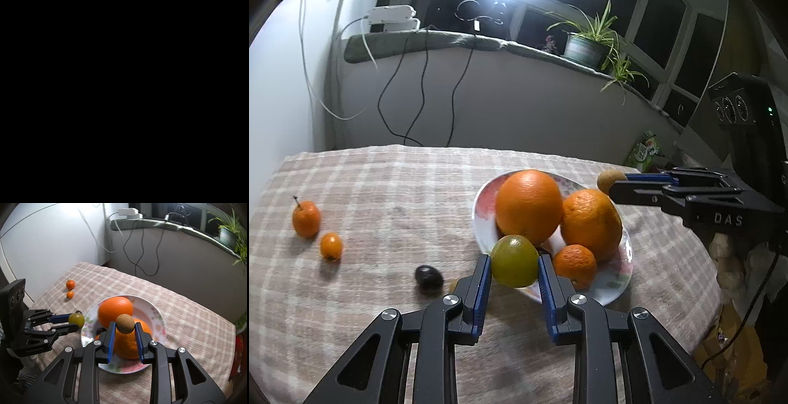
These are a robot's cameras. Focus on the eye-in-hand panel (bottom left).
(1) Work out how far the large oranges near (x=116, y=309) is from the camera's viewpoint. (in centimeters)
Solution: The depth is 17.3 cm.
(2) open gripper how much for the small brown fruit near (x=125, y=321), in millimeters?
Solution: Around 26 mm, I'd say.
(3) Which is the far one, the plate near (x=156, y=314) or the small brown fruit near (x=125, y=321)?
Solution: The plate, I'd say.
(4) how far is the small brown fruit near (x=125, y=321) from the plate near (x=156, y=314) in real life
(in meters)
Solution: 0.109 m
